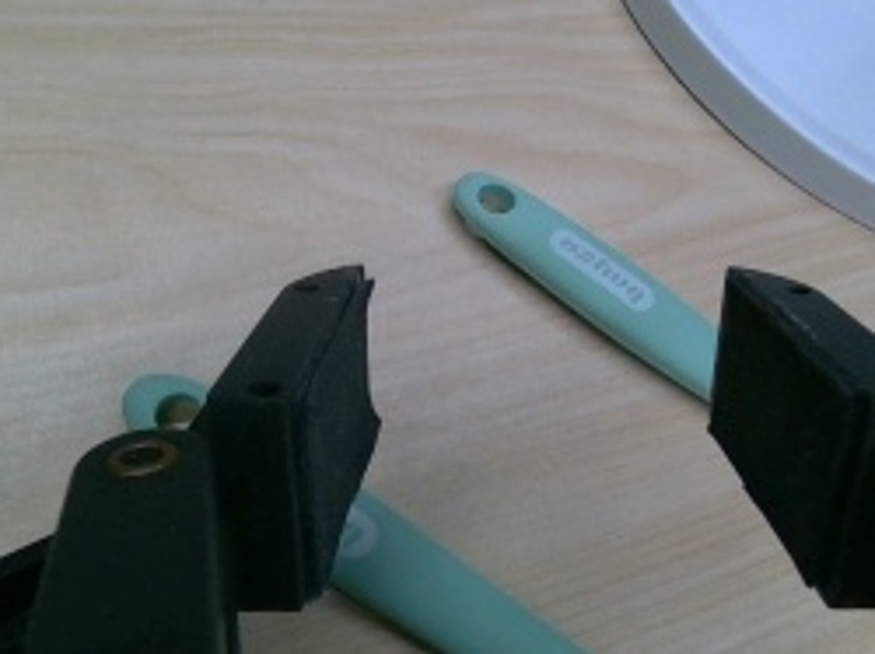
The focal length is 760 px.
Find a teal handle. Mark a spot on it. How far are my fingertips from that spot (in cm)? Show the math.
Where the fingertips would meet: pixel (564, 342), depth ≈ 11.2 cm
Teal handle: pixel (572, 264), depth ≈ 15.4 cm
Ahead = object depth − fingertip depth = 15.4 − 11.2 = 4.2 cm
Right of the fingertips ≈ 0.5 cm
Down from the fingertips ≈ -1.5 cm
Straight-line distance = √(ahead² + right² + down²) = √(4.2² + 0.5² + (-1.5)²) = 4.5 cm
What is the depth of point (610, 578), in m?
0.14
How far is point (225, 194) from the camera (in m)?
0.15
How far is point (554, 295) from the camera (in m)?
0.16
